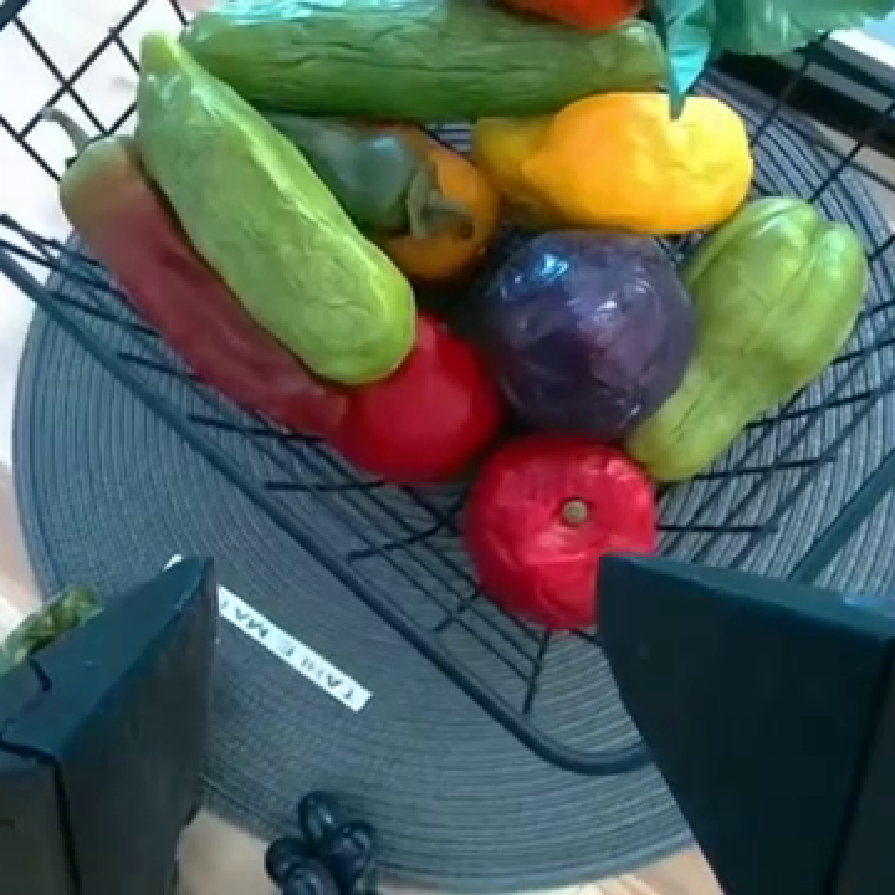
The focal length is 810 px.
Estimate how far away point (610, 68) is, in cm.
26.3
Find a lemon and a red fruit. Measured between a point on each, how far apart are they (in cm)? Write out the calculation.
Lemon: pixel (620, 155), depth ~ 25.8 cm
Red fruit: pixel (558, 525), depth ~ 25.8 cm
Offset across the image ~ 12.1 cm
Depth offset = 25.8 - 25.8 = 0.0 cm
Distance = sqrt(offset across the image**2 + depth offset**2) = sqrt(12.1**2 + 0.0**2) = 12.1 cm
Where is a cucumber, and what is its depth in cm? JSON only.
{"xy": [274, 210], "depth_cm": 23.8}
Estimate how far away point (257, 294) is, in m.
0.244
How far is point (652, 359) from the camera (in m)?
0.237
